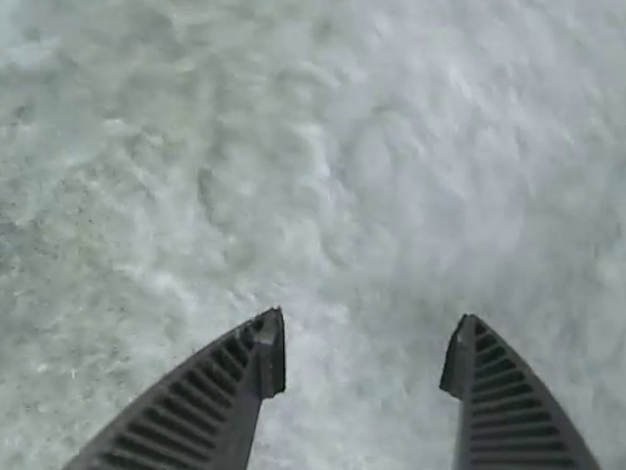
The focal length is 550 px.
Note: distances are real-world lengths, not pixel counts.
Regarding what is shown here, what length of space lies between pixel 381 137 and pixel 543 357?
105 mm

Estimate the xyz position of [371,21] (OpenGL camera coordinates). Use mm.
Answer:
(22, 81, -209)

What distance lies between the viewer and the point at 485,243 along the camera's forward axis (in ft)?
0.683

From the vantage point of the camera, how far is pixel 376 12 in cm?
20.9

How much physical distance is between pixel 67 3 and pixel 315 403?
0.562 ft

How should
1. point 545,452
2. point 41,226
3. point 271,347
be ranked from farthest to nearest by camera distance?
point 41,226 > point 271,347 > point 545,452

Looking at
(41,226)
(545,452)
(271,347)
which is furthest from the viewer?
(41,226)

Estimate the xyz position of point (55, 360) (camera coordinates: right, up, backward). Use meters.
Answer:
(-0.091, -0.044, -0.195)

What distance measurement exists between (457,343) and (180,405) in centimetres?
6.0

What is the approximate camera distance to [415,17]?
21.0 cm

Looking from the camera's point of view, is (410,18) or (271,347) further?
(410,18)

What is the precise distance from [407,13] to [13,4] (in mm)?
144

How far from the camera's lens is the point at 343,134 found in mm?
206

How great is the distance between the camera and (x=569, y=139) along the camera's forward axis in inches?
8.34

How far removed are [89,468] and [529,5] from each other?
216mm

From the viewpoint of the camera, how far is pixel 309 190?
20.4 centimetres

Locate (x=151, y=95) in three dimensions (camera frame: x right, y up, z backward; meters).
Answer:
(-0.058, 0.051, -0.201)

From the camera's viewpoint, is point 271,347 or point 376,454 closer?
point 271,347

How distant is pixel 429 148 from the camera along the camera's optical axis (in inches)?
8.18

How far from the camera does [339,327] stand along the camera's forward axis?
20.3 centimetres

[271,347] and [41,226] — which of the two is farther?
[41,226]

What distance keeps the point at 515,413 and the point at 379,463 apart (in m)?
0.120

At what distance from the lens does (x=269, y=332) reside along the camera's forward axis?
0.123m
